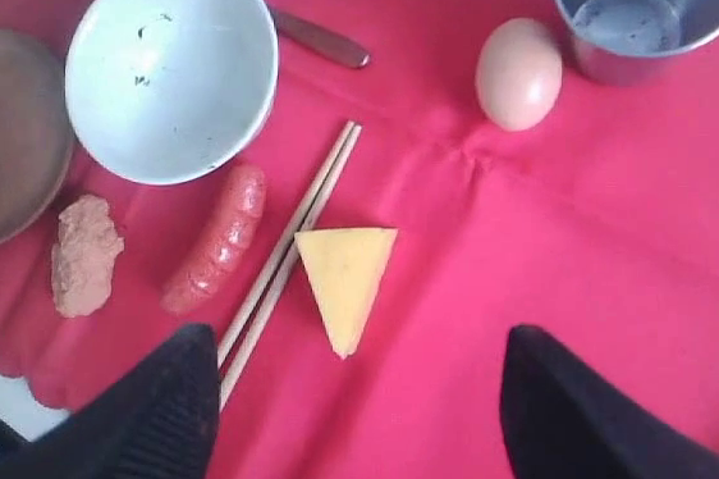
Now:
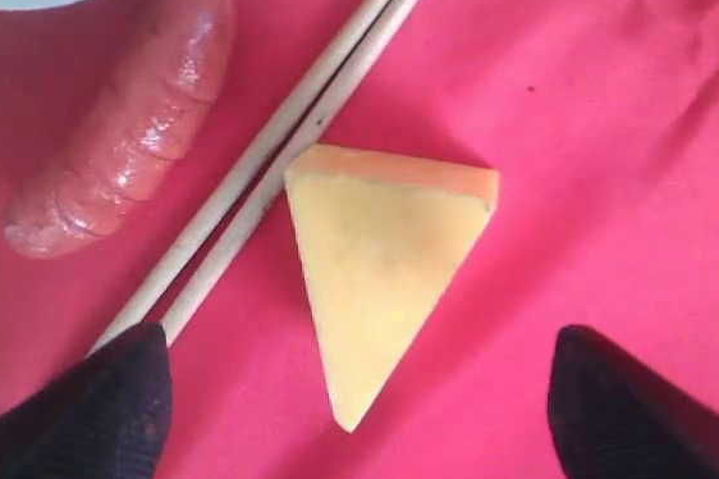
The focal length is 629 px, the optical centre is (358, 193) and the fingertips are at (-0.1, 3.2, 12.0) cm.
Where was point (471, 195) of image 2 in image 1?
[378, 226]
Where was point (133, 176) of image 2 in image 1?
[225, 258]
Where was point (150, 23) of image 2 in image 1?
[228, 186]
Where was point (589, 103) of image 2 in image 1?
[429, 190]
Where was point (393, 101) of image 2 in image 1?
[344, 206]
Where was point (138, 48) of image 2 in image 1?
[223, 197]
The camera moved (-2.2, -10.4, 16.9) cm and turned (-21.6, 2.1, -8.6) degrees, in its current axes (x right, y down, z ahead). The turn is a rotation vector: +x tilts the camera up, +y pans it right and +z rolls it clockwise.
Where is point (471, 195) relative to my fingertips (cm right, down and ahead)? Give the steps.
Match in image 1: (378, 226)
Lens distortion: small
Corrected for the turn = (378, 226) rotated by (21.6, -2.1, 8.6) degrees = (368, -17)
Disparity in y = -17 - 195 = -212 px
Pixels from centre = -17 - 193 = -210 px
Depth = (focal length * move down - pixels from centre * move ahead) / disparity = (629 * (-10.4) - (-210) * 16.9) / (-212) = (-6541.6 - (-3549)) / (-212) = -2992.6 / (-212) = 14.1 cm
Right of the camera = (x - centre x) * depth / focal length = (471 - 358) * 14.1 / 629 = 2.5 cm
Down from the camera = (y - centre y) * depth / focal length = (195 - 193) * 14.1 / 629 = 0.0 cm
From the fingertips = (right, down, depth) - fingertips = (2.5, 0.0, 14.1) - (-0.1, 3.2, 12.0) = (2.6, -3.2, 2.1) cm
Would the fingertips close on that exact spot? no
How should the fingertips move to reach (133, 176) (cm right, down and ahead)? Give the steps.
Match in image 1: (225, 258)
Lens distortion: small
Corrected for the turn = (225, 258) rotated by (21.6, -2.1, 8.6) degrees = (205, -7)
Disparity in y = -7 - 176 = -183 px
Pixels from centre = -7 - 193 = -200 px
Depth = (focal length * move down - pixels from centre * move ahead) / disparity = (629 * (-10.4) - (-200) * 16.9) / (-183) = (-6541.6 - (-3380)) / (-183) = -3161.6 / (-183) = 17.3 cm
Right of the camera = (x - centre x) * depth / focal length = (133 - 358) * 17.3 / 629 = -6.2 cm
Down from the camera = (y - centre y) * depth / focal length = (176 - 193) * 17.3 / 629 = -0.5 cm
From the fingertips = (right, down, depth) - fingertips = (-6.2, -0.5, 17.3) - (-0.1, 3.2, 12.0) = (-6.1, -3.7, 5.3) cm
Would the fingertips close on that exact spot? no
